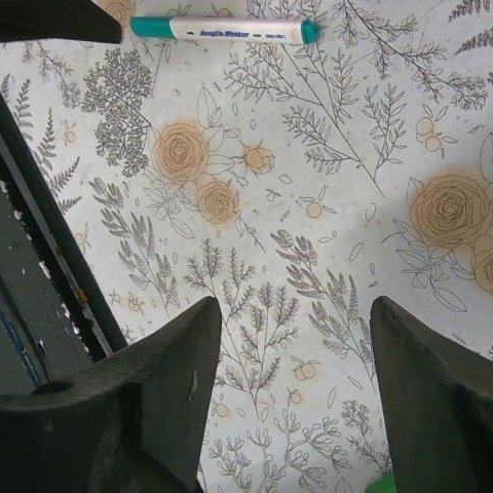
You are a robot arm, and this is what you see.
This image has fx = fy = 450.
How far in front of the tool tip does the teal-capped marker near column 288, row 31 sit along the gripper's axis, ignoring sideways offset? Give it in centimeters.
approximately 17.6 cm
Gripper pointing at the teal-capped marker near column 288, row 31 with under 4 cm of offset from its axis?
yes
